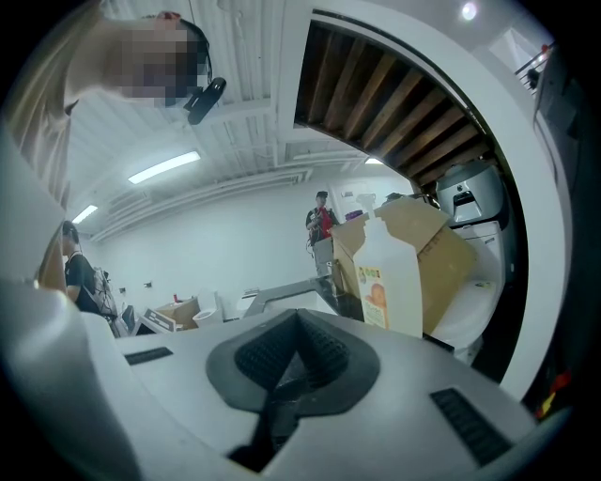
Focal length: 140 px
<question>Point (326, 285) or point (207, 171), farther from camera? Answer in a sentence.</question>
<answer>I'd go with point (207, 171).</answer>
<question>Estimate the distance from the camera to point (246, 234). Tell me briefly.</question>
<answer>278 centimeters.</answer>
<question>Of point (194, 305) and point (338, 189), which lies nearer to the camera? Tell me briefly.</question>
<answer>Looks like point (194, 305).</answer>
